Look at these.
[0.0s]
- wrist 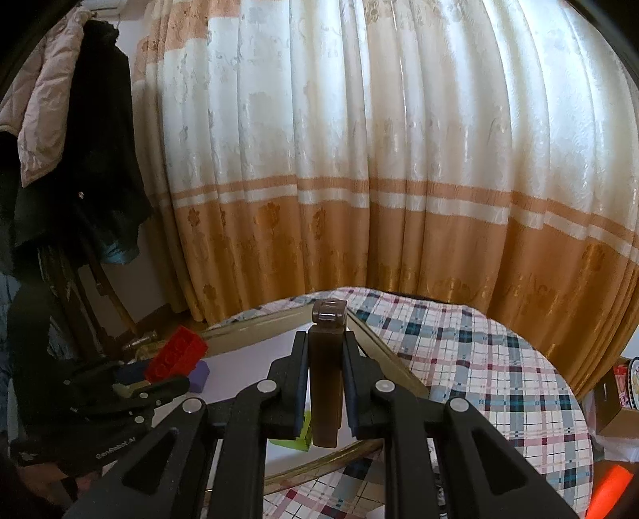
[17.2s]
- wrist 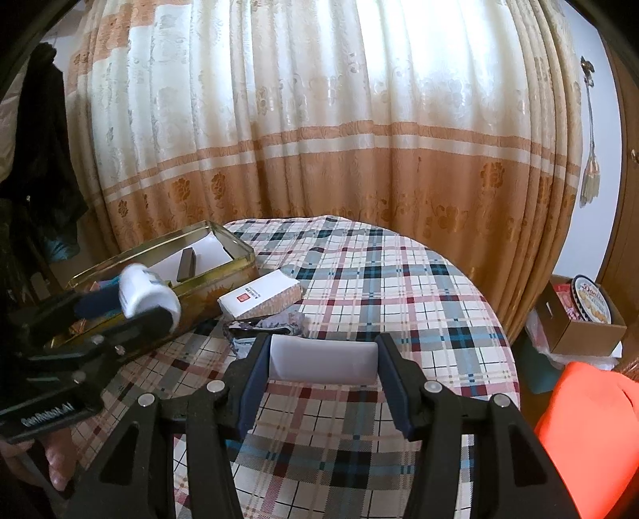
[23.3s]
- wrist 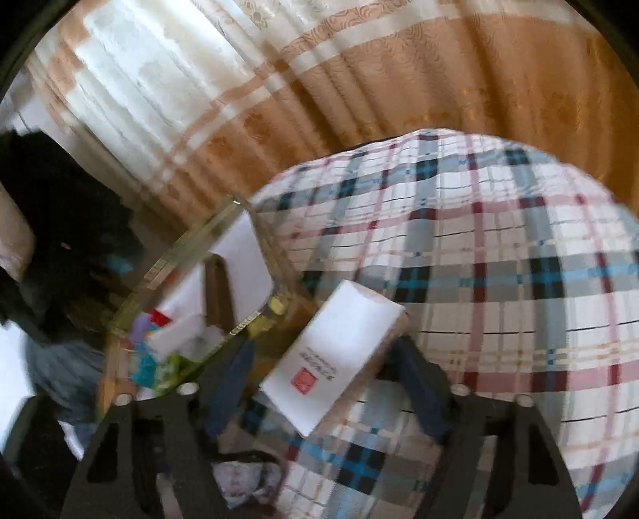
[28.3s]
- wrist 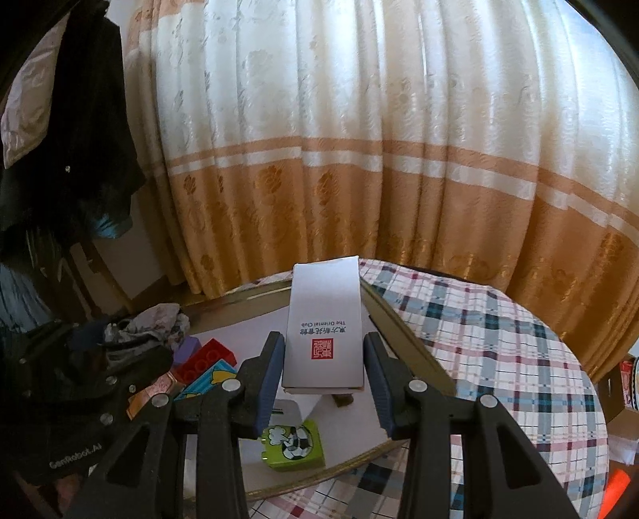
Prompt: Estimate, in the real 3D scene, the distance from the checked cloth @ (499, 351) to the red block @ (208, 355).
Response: Close to 316 millimetres.

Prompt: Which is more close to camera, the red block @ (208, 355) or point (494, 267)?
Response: The red block @ (208, 355) is the nearer one.

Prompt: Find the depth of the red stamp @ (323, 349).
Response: The depth is 110 millimetres.

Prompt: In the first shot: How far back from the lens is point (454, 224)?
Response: About 457 millimetres from the camera.

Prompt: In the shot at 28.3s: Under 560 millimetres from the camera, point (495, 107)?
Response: yes

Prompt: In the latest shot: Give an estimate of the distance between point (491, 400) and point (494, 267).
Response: About 466 millimetres, straight-line.

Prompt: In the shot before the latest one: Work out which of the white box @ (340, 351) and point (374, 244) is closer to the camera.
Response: That would be the white box @ (340, 351).

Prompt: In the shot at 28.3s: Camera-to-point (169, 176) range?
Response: Approximately 793 millimetres.

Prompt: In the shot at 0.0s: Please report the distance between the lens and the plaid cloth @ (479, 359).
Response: 264 millimetres.

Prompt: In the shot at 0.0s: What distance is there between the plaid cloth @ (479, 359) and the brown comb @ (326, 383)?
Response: About 262 millimetres apart.

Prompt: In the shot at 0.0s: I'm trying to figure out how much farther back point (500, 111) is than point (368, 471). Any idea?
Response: The gap is 119 millimetres.

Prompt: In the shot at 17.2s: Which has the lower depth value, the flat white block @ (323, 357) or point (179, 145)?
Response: That would be the flat white block @ (323, 357).

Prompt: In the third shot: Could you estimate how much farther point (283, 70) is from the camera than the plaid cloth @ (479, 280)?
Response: Just about 227 millimetres.

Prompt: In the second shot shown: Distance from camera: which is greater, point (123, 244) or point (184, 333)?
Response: Point (123, 244) sits farther back.

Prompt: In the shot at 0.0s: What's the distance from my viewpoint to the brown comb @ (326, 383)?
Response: Roughly 115 millimetres from the viewpoint.

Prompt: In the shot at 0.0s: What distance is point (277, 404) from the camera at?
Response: I'd say 72 millimetres.

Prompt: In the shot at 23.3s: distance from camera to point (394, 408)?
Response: 104 millimetres, roughly.

